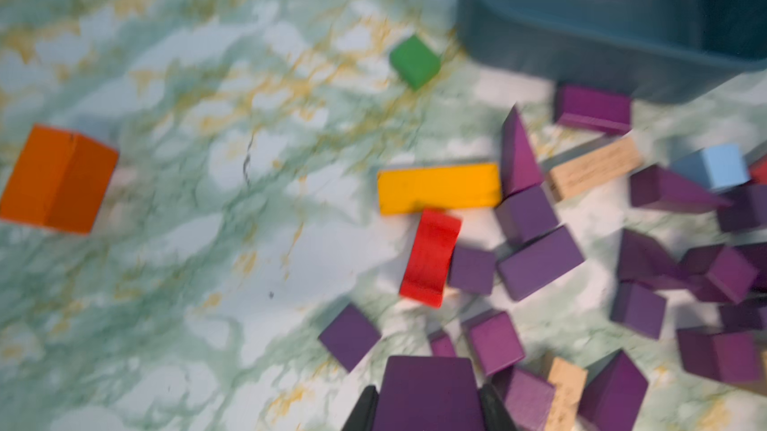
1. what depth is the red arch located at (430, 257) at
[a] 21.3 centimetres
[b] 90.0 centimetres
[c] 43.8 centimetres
a
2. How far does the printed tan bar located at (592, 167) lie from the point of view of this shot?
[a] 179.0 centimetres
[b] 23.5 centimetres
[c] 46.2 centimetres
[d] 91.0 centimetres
b
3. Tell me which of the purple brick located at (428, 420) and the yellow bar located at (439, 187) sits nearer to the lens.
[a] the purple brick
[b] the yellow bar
a
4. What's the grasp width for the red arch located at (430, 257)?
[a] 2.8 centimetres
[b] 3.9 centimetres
a
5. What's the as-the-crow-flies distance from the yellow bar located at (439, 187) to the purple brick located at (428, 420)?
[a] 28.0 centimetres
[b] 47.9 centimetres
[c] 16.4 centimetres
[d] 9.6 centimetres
c
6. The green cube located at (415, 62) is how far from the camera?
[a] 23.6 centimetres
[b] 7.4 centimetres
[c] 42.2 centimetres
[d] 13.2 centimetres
a
